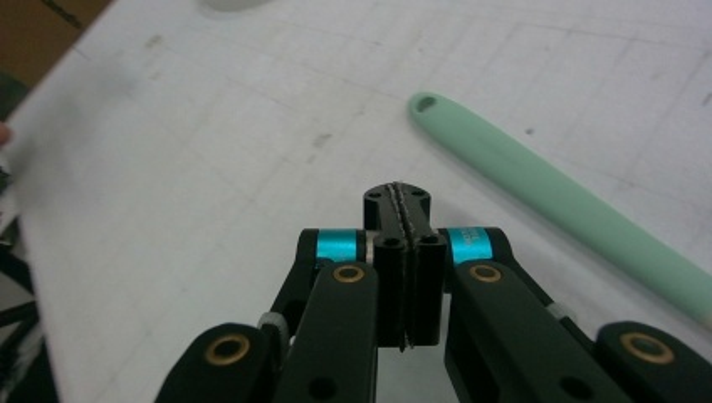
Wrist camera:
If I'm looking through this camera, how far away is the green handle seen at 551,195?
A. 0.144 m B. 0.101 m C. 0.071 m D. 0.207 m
B. 0.101 m

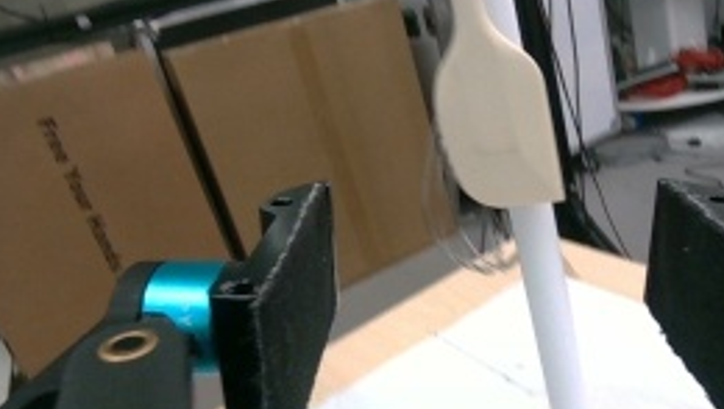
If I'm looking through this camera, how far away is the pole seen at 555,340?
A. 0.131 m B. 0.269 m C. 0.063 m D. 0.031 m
B. 0.269 m

